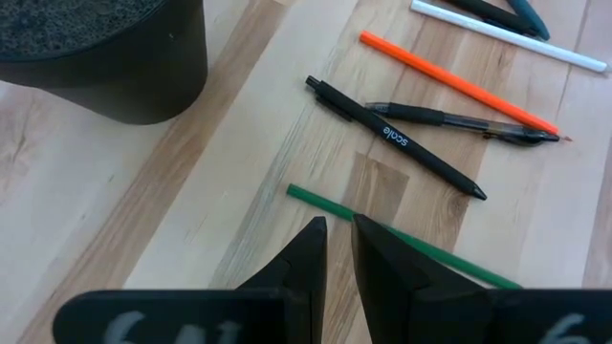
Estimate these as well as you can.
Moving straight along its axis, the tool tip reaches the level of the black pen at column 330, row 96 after twelve centimetres.
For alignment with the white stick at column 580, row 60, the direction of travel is right.
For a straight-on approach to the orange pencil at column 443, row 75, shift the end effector nine centimetres right and five centimetres up.
